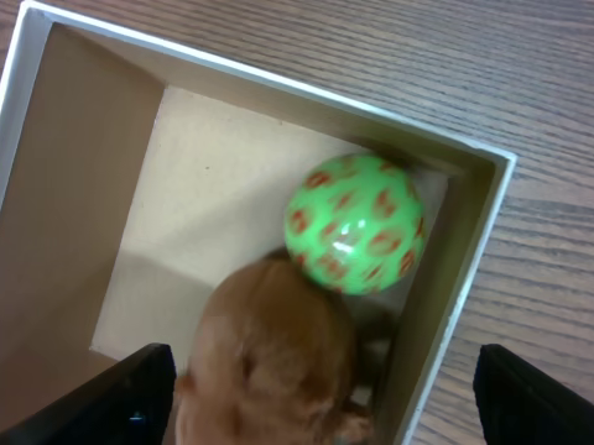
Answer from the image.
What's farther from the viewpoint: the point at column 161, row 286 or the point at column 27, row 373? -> The point at column 161, row 286
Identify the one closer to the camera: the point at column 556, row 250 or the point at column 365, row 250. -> The point at column 365, row 250
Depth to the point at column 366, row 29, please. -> 9.0 in
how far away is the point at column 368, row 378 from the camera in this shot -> 9.4 in
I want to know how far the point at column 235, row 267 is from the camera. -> 9.8 in
